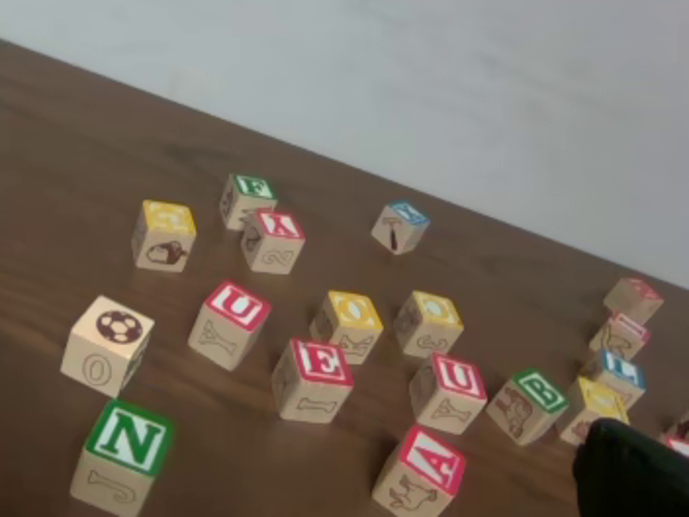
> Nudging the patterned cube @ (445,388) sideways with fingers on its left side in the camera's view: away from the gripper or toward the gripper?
away from the gripper
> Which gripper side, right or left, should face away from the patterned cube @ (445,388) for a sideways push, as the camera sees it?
left
